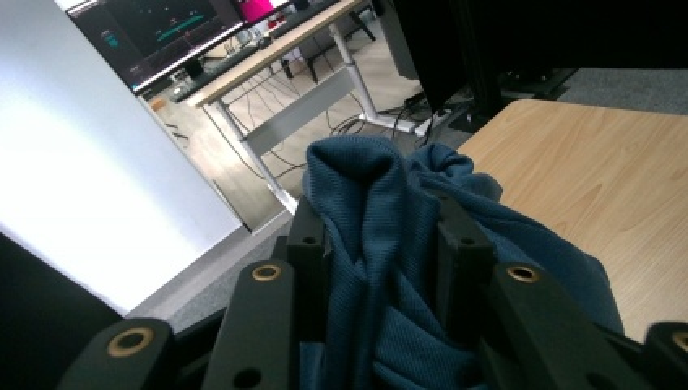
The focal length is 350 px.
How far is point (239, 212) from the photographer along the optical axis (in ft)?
6.810

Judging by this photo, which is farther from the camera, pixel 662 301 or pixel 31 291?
pixel 31 291

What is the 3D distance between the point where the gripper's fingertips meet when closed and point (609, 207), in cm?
40.3

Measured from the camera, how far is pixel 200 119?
3844 mm

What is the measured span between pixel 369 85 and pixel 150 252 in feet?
6.138

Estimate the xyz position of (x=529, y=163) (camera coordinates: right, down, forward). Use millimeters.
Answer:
(266, -44, 496)

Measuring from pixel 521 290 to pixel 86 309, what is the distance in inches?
54.79

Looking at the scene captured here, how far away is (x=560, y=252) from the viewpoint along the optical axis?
0.107 m

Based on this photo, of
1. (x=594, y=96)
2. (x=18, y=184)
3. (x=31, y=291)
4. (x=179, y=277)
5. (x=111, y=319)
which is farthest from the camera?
(x=179, y=277)

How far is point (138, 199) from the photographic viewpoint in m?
1.527

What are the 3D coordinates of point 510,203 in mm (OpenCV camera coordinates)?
(219, 12, 456)

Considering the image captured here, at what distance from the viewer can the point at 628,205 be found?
383mm

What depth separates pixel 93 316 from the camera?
3.707 ft

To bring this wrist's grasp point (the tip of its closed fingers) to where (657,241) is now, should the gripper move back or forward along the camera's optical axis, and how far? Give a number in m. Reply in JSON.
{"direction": "forward", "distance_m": 0.230}

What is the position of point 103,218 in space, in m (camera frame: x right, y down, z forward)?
(-1.011, 0.102, 1.473)

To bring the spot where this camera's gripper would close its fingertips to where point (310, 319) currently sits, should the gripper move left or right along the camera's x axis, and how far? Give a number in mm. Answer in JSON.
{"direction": "left", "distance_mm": 18}

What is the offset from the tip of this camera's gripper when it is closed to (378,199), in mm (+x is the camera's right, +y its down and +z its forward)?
(-2, -5, -24)

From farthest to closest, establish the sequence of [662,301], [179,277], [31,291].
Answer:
[179,277] → [31,291] → [662,301]

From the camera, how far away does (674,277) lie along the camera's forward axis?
0.314 meters

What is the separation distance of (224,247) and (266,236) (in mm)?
217

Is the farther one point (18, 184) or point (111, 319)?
point (18, 184)

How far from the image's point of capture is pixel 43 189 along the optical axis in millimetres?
1336

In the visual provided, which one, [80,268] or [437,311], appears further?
[80,268]

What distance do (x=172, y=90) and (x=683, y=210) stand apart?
187.1cm

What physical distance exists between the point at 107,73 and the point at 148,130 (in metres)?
0.252

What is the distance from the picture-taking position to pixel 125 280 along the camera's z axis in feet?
5.222

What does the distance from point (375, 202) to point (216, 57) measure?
1947 mm
